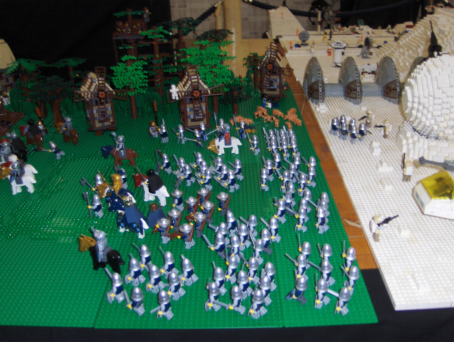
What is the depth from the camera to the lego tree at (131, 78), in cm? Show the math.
Opposite edges: (130, 55), (130, 96)
Real size parallel to the image plane ~ 11.6 cm
Size in the image = 96 - 55 = 41 px
Focal length ~ 460 px
Distance from the camera = focal length * real size / size in the image = 460 * 11.6 / 41 = 130.1 cm
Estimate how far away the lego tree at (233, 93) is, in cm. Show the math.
Opposite edges: (244, 78), (226, 104)
Real size parallel to the image plane ~ 9.1 cm
Size in the image = sqrt((244 - 226)**2 + (104 - 78)**2) = 32 px
Distance from the camera = focal length * real size / size in the image = 460 * 9.1 / 32 = 130.8 cm
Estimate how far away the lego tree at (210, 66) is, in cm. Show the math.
Opposite edges: (182, 57), (232, 57)
Real size parallel to the image plane ~ 14.2 cm
Size in the image = 232 - 182 = 50 px
Distance from the camera = focal length * real size / size in the image = 460 * 14.2 / 50 = 130.6 cm
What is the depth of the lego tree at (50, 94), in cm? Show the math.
Opposite edges: (35, 83), (64, 121)
Real size parallel to the image plane ~ 12.9 cm
Size in the image = sqrt((64 - 35)**2 + (121 - 83)**2) = 48 px
Distance from the camera = focal length * real size / size in the image = 460 * 12.9 / 48 = 123.6 cm
